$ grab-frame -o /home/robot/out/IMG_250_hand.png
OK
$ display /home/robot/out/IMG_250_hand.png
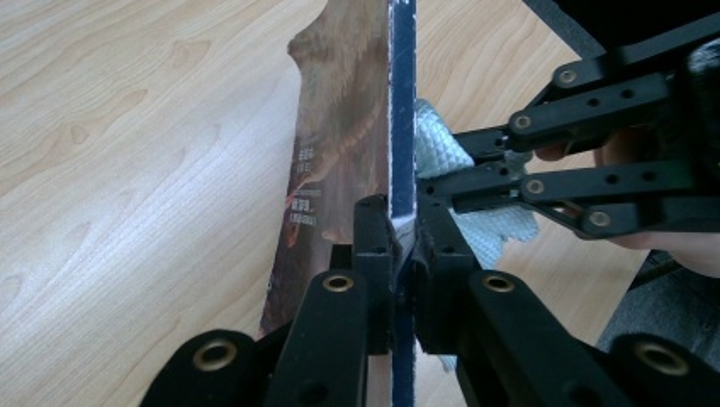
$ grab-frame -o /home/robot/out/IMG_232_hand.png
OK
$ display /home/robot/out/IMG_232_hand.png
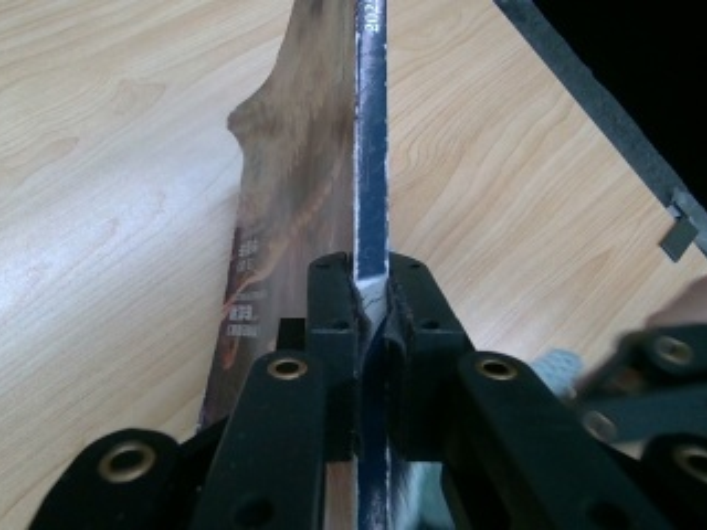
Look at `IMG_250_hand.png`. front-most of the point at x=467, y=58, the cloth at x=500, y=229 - The cloth at x=500, y=229.
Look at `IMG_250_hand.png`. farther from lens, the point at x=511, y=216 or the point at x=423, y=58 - The point at x=423, y=58.
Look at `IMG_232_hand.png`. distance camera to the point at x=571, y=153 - 41.8 cm.
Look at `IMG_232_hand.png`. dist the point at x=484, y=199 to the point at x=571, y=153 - 10.3 cm.
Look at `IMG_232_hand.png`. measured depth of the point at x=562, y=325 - 36.9 cm.
